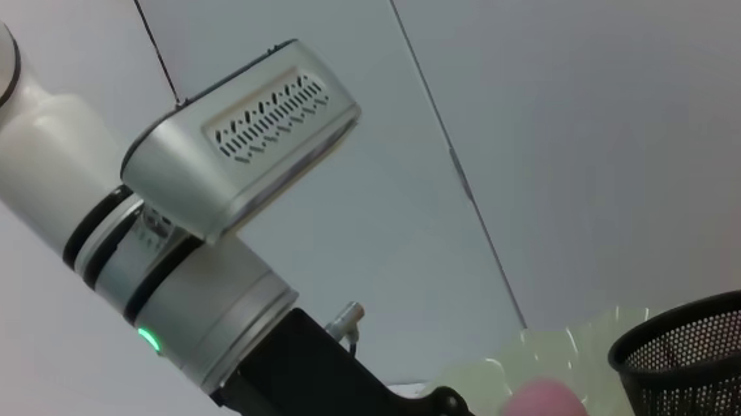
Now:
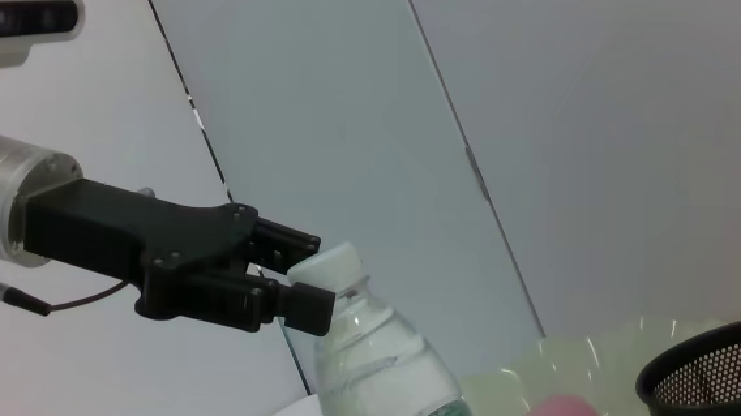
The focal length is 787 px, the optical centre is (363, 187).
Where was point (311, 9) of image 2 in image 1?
[299, 17]
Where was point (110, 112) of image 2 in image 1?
[102, 118]
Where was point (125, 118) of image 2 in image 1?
[117, 123]
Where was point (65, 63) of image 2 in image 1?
[58, 70]
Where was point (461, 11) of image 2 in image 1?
[444, 18]
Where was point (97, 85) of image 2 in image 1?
[89, 91]
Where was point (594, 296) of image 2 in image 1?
[572, 288]
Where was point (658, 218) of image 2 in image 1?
[630, 212]
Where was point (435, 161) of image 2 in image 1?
[420, 161]
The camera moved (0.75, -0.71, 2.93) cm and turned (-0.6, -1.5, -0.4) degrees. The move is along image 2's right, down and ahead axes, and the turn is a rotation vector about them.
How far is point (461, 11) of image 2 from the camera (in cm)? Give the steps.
In image 1: (444, 18)
Lens distortion: small
Without the rotation = (444, 18) rotated by (0.6, 1.5, 0.4) degrees = (466, 9)
Parallax in x = 466 - 461 = 5 px, too small to triangulate
Estimated depth ~ 60.6 cm
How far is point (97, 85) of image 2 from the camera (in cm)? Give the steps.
In image 1: (89, 91)
Lens distortion: small
Without the rotation = (89, 91) rotated by (0.6, 1.5, 0.4) degrees = (112, 82)
Parallax in x = 112 - 97 = 15 px
Pixels from centre = 112 - 363 = -251 px
Depth = (focal length * move right - pixels from centre * move ahead) / parallax = (787 * 0.75 - (-251) * 2.93) / 15 = (590.25 - (-735.43)) / 15 = 1325.68 / 15 = 88.4 cm
